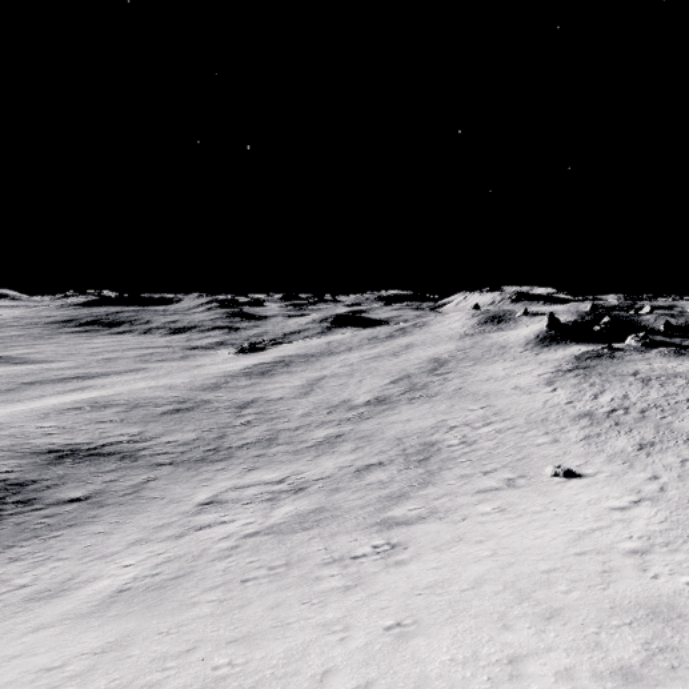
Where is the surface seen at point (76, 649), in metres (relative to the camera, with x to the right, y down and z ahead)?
(-7.70, 8.85, 12.83)

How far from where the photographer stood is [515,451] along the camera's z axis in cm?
2887

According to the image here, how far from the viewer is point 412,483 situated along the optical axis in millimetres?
26070

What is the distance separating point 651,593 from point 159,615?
48.0ft

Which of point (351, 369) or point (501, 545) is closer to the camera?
point (501, 545)

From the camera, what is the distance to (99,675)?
11.3m

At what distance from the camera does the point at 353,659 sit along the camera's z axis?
405 inches

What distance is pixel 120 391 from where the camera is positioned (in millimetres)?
64955

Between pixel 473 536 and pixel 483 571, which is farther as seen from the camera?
pixel 473 536

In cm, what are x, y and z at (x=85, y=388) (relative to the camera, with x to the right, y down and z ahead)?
(-4497, 787, 7680)

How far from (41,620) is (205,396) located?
42.6 m

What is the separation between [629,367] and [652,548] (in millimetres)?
43843

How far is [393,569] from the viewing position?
15007 millimetres

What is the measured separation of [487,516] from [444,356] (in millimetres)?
54001

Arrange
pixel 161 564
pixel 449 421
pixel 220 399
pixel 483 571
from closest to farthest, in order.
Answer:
pixel 483 571, pixel 161 564, pixel 449 421, pixel 220 399

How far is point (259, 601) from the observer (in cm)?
1402

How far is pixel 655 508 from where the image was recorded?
1745cm

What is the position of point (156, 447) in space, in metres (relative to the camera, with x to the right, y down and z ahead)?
(-15.55, 8.64, 36.42)

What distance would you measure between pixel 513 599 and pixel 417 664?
3805mm

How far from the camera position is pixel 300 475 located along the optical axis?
29.7 m

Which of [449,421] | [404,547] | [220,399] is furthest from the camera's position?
[220,399]

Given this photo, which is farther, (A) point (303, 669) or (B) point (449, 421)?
(B) point (449, 421)

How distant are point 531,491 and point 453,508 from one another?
14.7 ft
